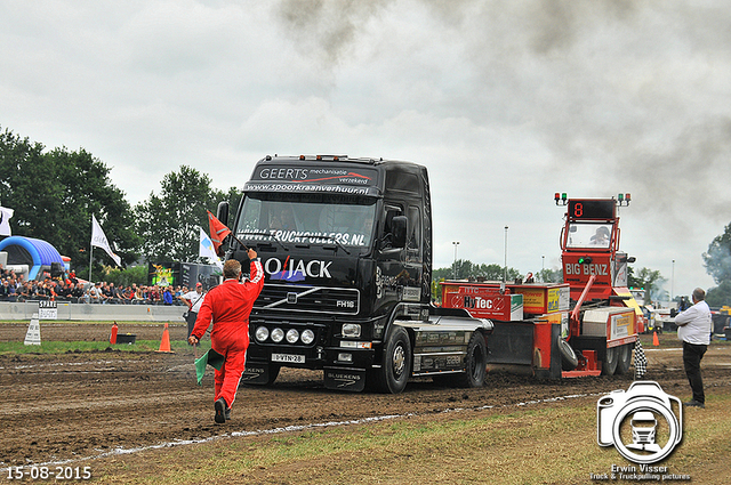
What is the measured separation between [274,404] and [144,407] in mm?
1767

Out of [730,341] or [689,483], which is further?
[730,341]

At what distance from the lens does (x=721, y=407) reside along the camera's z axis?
12.5 m

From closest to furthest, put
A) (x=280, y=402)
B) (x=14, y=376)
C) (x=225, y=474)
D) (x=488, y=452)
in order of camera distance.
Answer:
(x=225, y=474) → (x=488, y=452) → (x=280, y=402) → (x=14, y=376)

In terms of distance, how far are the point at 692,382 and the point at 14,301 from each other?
26644 mm

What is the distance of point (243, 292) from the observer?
9477 millimetres

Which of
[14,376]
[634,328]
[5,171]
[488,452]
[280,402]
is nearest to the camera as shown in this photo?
[488,452]

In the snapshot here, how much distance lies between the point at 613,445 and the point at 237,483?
12.8 ft

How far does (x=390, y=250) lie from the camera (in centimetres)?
1280

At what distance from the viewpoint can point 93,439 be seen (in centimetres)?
794

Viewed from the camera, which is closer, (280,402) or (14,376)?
(280,402)

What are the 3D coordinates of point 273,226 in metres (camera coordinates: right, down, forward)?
(-1.40, -0.24, 12.80)

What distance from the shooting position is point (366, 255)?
1230 centimetres

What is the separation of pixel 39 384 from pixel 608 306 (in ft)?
44.1

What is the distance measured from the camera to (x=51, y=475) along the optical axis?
21.0ft

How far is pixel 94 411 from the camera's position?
979 centimetres

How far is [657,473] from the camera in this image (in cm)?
725

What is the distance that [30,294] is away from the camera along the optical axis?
33.3 m

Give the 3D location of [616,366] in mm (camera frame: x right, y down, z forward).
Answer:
(5715, 2838, 19141)

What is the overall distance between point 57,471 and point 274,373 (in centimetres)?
707

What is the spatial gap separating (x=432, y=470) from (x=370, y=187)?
6338mm

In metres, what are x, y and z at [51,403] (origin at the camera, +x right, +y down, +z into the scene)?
(-3.89, 2.00, 10.41)
